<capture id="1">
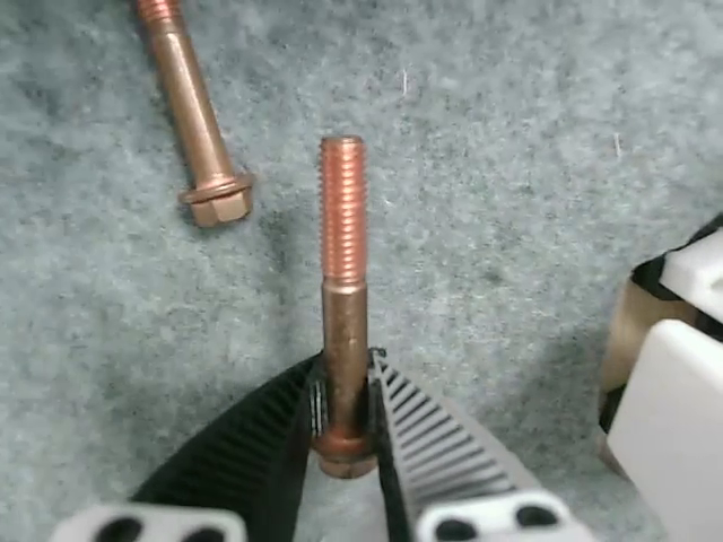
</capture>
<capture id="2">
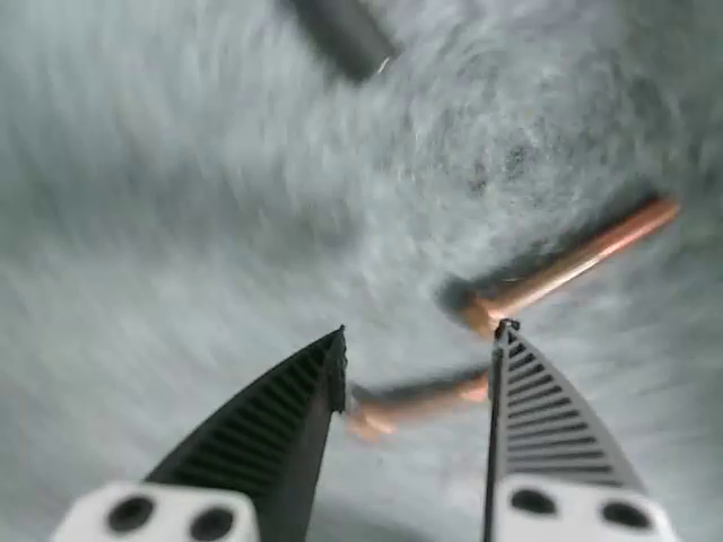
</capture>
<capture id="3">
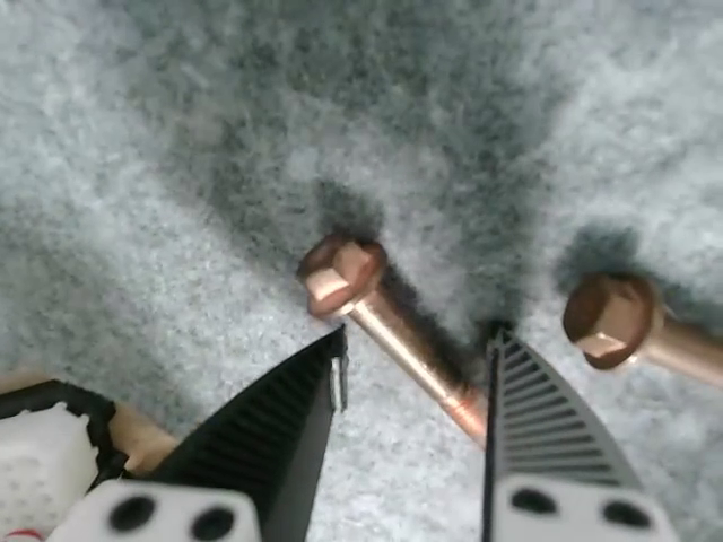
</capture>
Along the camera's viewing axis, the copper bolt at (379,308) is 10.8cm out.
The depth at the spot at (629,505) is 7.2cm.
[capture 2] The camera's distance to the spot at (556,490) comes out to 7.4cm.
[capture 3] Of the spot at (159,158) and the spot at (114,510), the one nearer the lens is the spot at (114,510).
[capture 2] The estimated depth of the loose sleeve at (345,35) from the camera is 15.1cm.
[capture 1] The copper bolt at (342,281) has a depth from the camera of 11.3cm.
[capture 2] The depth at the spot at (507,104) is 15.7cm.
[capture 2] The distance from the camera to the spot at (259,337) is 19.1cm.
